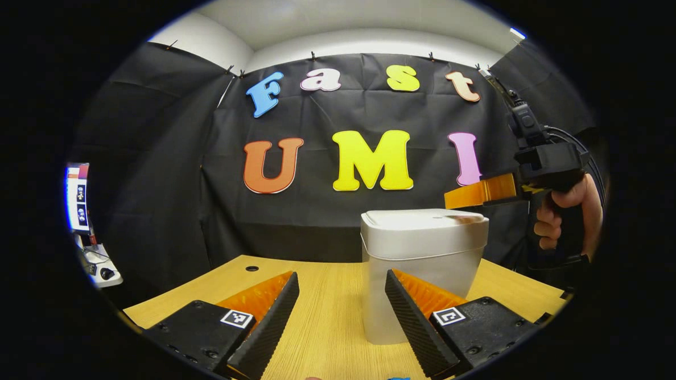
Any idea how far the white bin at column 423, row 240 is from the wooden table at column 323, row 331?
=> 31.7cm
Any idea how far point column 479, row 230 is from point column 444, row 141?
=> 72.0cm
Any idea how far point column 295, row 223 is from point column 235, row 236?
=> 32.9cm
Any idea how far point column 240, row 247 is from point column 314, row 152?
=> 61.3cm
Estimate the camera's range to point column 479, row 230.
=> 19.0cm
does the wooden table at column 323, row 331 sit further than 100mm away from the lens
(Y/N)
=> Y
